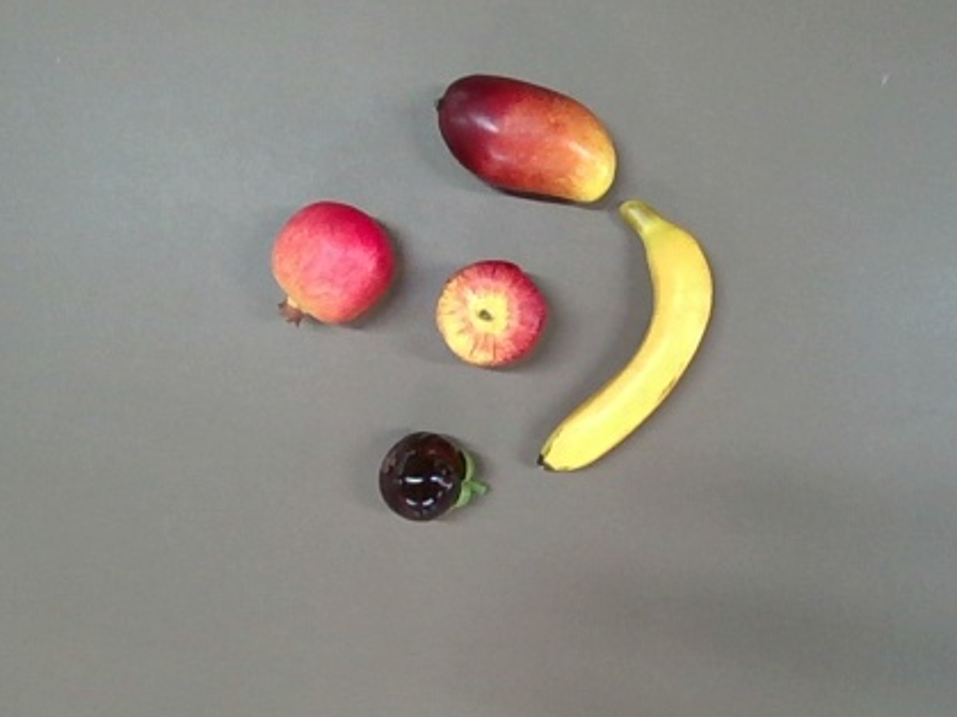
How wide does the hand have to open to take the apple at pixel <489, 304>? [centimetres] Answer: It measures about 6.9 cm.
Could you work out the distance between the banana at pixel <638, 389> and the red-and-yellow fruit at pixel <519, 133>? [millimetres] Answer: They're about 181 mm apart.
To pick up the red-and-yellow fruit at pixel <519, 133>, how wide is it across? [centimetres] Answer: Close to 6.4 cm.
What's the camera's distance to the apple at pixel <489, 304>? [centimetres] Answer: Somewhere near 56.5 cm.
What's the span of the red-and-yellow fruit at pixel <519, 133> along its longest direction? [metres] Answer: I make the red-and-yellow fruit at pixel <519, 133> about 0.118 m.
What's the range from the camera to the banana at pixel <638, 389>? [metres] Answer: 0.592 m, roughly.
